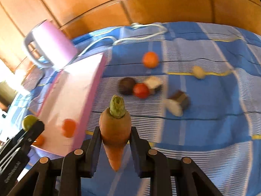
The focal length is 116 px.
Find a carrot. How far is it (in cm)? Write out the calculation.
Position in the image: (115, 131)
Edges: (101, 135), (131, 130)
Apparent size = sqrt((131 - 101)^2 + (135 - 130)^2) = 30 px
Actual size ≈ 2.8 cm
Distance from the camera = focal length * actual size / apparent size = 116 * 2.8 / 30 = 10.8 cm
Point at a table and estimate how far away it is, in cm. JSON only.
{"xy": [212, 118], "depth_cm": 13.2}
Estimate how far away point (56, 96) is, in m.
0.349
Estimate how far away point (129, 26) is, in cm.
44.4
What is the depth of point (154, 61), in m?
0.239
